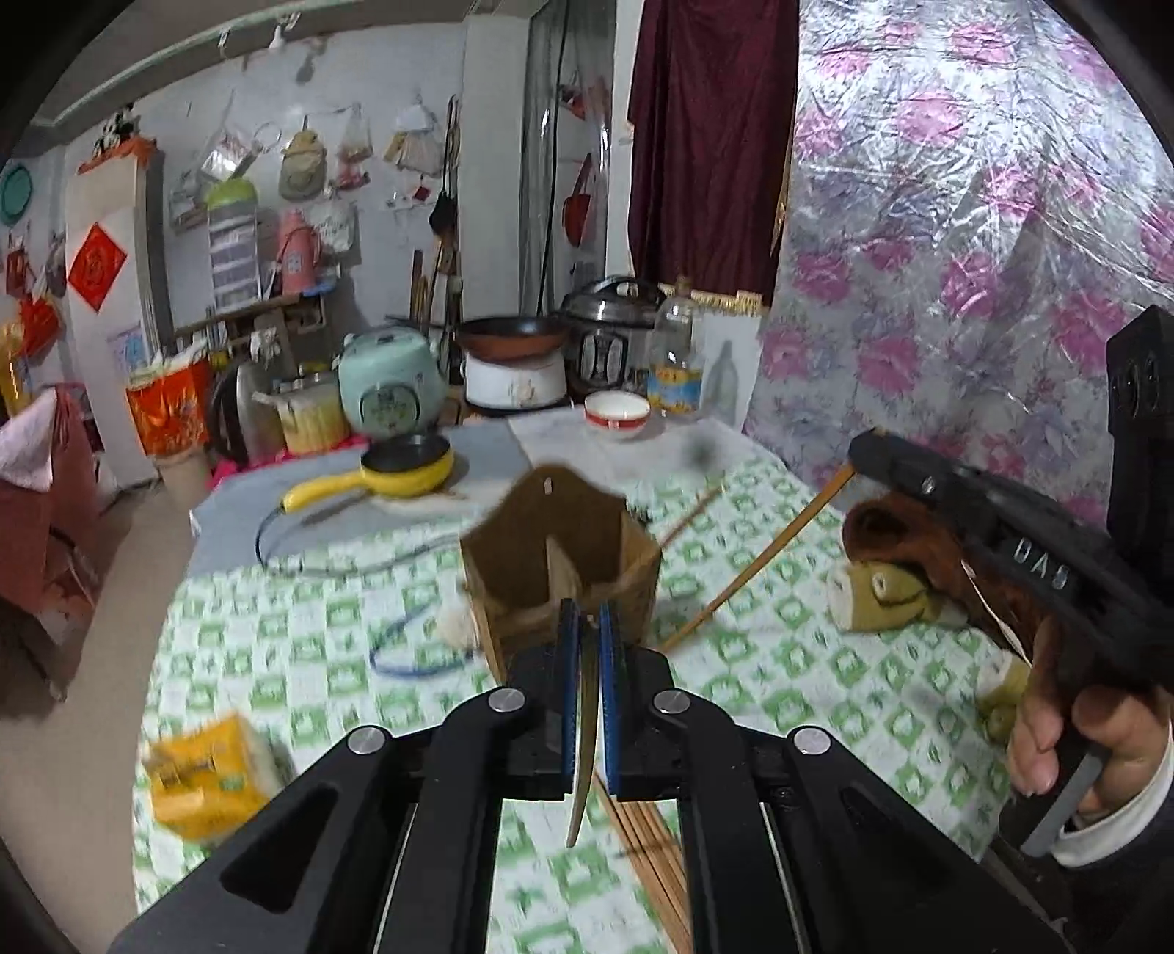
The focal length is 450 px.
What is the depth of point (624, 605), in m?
0.357
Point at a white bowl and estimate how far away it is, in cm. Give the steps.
Pixel: (617, 415)
Endpoints: (584, 415), (649, 415)
Size in the image = 649 − 584 = 65 px
True size ≈ 11.6 cm
Depth = focal length × true size / size in the image = 450 × 11.6 / 65 = 80.3 cm
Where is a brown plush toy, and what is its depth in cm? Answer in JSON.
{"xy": [918, 558], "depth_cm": 38.2}
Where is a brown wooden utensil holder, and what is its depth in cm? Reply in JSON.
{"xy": [562, 562], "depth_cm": 34.2}
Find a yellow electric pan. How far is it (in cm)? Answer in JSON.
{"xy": [400, 467], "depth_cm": 63.5}
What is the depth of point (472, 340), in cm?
83.3
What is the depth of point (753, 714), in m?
0.361
